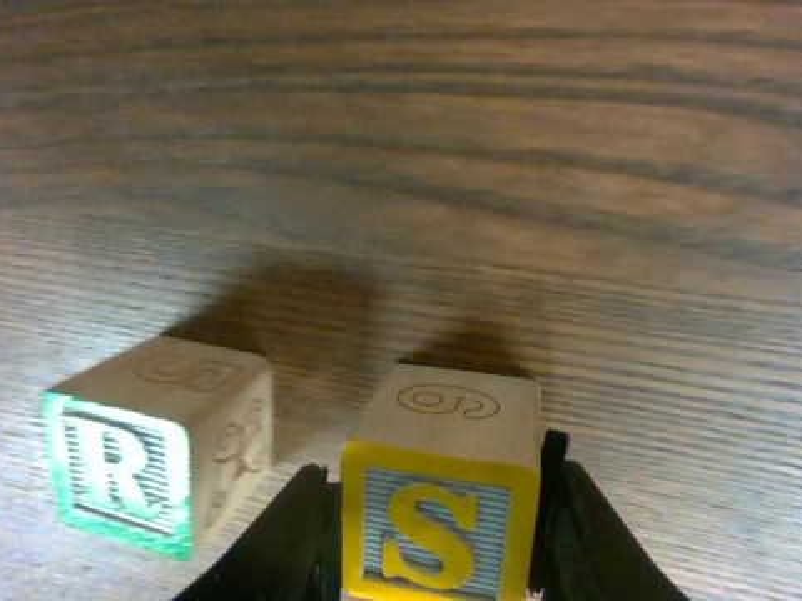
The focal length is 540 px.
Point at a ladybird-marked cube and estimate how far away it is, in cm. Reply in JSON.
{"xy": [157, 418], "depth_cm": 9.3}
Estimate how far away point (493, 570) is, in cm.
8.1
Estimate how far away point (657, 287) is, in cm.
9.6
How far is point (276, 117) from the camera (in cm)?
10.5
